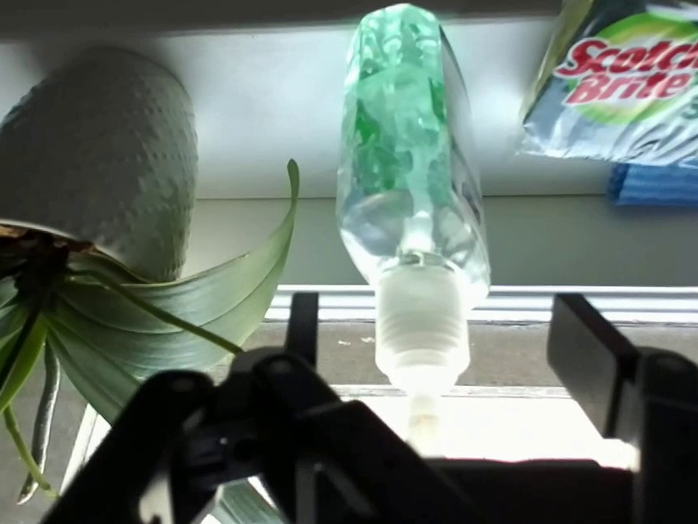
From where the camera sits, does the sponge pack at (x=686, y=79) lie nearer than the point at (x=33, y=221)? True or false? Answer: False
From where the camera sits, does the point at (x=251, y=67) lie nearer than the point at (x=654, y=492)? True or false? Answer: False
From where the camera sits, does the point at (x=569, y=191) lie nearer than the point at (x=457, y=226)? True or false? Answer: False
